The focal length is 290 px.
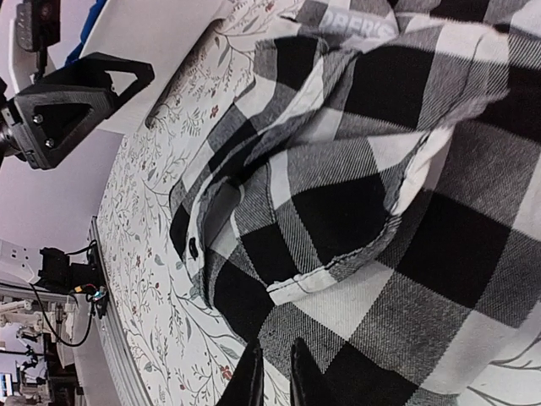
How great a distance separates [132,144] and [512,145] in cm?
61.0

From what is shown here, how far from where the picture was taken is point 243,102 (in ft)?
0.771

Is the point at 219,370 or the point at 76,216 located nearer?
the point at 219,370

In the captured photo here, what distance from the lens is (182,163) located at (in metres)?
0.352

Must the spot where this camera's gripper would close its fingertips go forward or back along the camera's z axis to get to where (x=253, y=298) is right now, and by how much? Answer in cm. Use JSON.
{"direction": "forward", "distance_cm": 4.8}

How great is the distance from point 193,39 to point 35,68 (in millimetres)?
252

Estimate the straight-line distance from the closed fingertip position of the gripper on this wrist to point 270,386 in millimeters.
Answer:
130

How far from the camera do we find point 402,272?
11.1 centimetres

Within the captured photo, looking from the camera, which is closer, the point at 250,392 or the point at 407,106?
the point at 250,392

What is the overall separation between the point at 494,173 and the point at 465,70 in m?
0.045

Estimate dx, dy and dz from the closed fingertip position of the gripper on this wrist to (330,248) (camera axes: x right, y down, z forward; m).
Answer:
(0.021, -0.035, 0.013)

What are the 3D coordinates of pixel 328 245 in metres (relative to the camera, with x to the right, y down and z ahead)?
(0.021, 0.017, 0.108)

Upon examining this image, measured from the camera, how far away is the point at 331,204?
11.2 centimetres

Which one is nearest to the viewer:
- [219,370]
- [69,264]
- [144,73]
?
[144,73]

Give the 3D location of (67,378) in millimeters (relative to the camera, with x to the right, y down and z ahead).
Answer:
(-2373, 2048, 2312)

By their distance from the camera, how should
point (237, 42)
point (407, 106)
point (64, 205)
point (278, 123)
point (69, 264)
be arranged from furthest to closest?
1. point (64, 205)
2. point (69, 264)
3. point (237, 42)
4. point (278, 123)
5. point (407, 106)

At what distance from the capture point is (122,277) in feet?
1.451

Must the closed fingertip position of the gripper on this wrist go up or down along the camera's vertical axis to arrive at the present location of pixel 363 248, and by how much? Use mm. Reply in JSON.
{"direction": "up", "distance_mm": 36}

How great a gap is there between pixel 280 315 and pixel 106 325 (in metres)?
0.521

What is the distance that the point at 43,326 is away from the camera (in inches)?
40.48

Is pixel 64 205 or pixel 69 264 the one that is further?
pixel 64 205

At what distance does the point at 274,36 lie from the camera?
0.190 m

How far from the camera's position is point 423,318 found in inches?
3.94

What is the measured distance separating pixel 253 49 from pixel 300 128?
0.198 metres

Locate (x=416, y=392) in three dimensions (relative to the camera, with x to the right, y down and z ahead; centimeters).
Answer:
(5.9, 7.7, 8.9)

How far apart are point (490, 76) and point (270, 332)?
15.2 cm

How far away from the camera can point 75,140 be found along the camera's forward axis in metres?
0.171
